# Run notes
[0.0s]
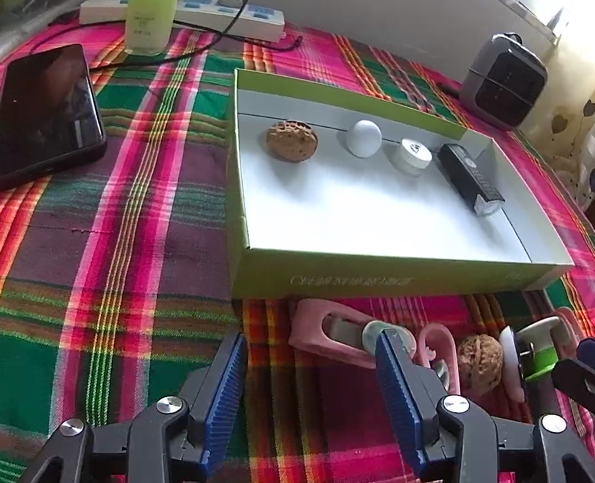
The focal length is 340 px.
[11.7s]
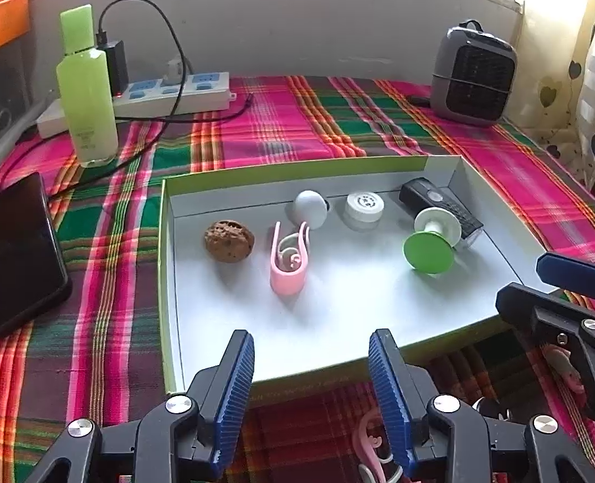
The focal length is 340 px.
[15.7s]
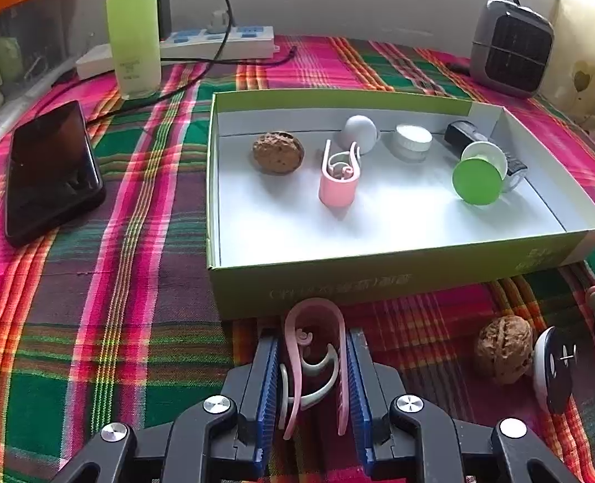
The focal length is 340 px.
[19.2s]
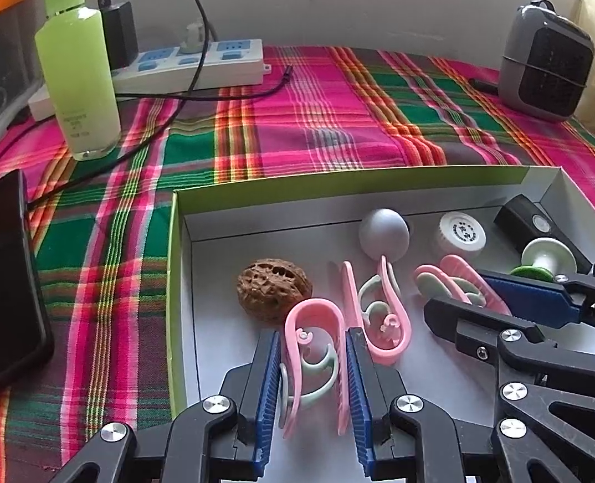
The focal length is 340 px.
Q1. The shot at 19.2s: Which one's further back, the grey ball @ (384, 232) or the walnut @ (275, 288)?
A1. the grey ball

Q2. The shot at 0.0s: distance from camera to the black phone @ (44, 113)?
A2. ~16.3 cm

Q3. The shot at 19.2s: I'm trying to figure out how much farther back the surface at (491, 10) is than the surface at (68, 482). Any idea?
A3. ~36.5 cm

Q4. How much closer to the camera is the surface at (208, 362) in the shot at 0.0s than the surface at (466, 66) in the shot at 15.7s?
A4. 29.1 cm

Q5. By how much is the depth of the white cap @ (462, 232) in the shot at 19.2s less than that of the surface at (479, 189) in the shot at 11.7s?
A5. 9.4 cm

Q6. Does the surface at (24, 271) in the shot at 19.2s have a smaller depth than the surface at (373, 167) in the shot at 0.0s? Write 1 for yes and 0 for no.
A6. 1

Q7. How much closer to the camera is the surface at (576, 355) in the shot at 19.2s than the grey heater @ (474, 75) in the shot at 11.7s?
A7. 29.0 cm

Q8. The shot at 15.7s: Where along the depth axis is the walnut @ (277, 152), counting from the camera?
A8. ~18.8 cm

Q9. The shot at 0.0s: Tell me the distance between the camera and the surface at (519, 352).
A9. ~13.3 cm

